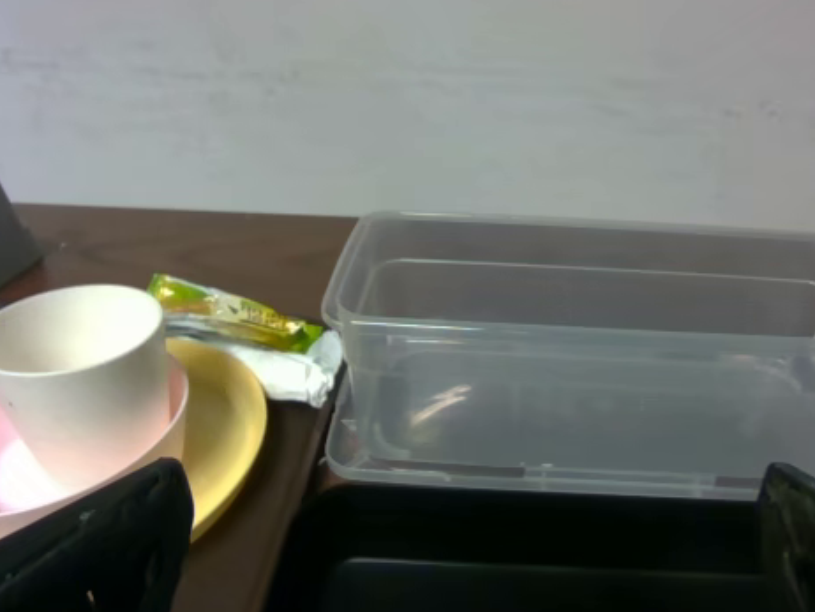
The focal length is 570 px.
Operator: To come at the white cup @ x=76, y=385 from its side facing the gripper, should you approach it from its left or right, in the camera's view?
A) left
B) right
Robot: B
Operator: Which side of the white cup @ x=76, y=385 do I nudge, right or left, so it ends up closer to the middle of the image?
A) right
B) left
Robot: B
